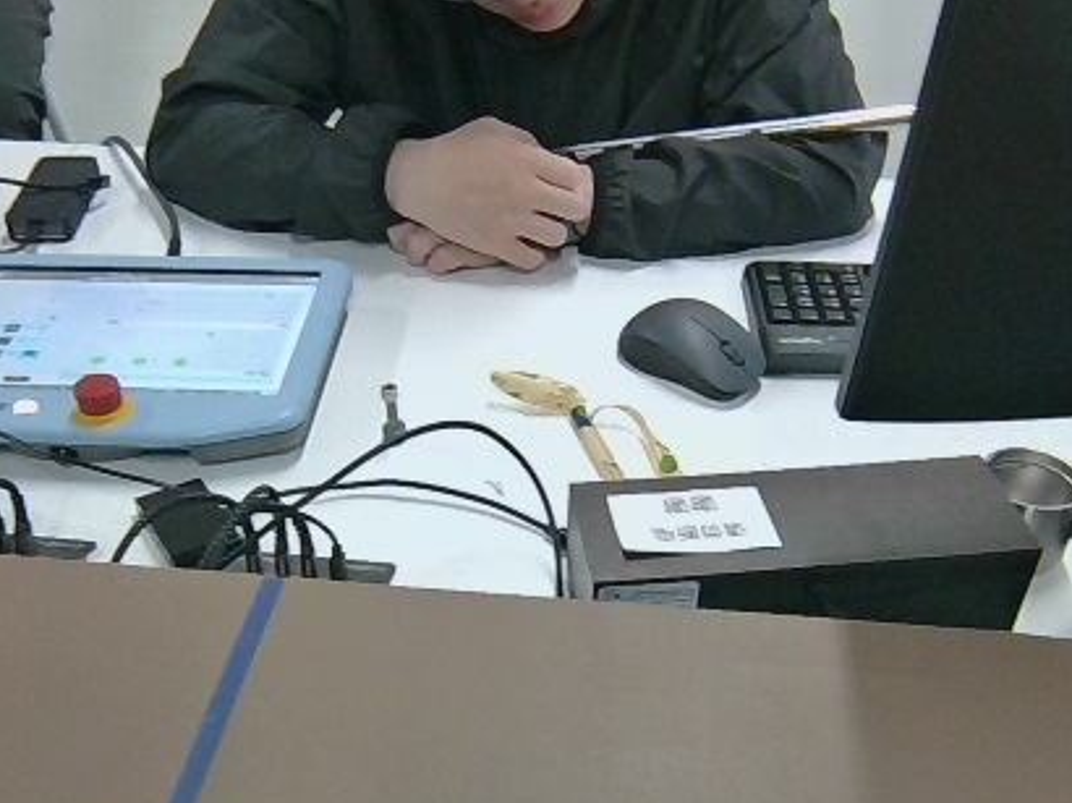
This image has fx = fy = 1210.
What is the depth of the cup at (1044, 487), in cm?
70.2
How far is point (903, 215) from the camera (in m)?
0.489
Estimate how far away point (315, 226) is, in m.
0.952
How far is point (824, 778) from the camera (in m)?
0.448
